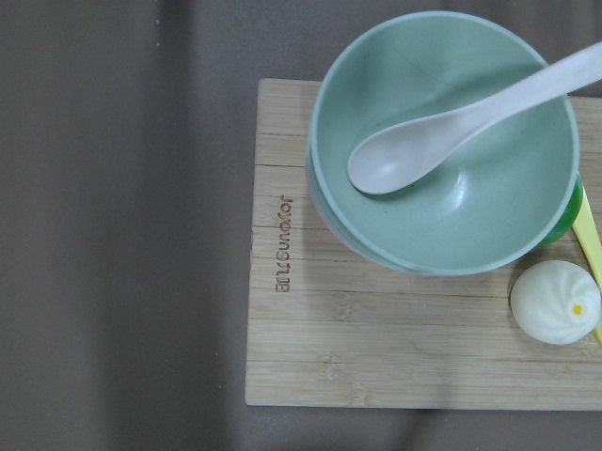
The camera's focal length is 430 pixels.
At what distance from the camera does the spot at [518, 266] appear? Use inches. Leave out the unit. 12.9
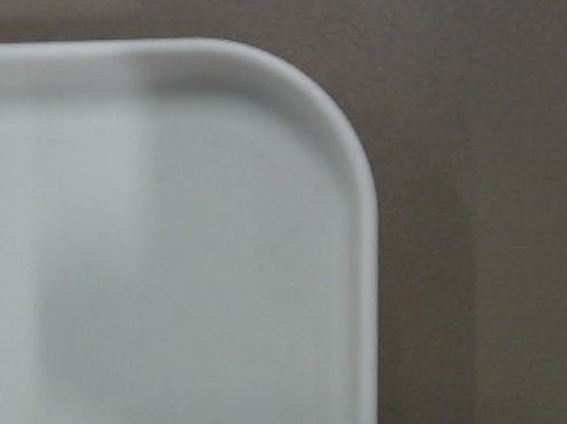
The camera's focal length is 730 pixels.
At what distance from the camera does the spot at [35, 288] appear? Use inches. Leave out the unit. 5.9
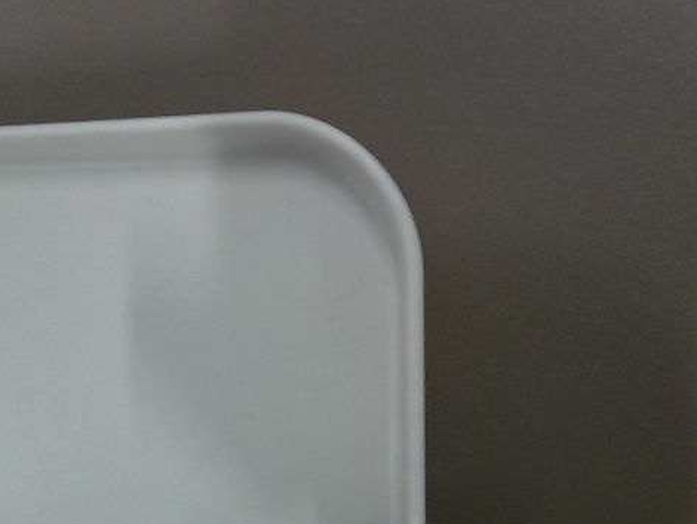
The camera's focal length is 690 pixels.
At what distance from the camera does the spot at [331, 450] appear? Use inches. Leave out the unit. 7.5
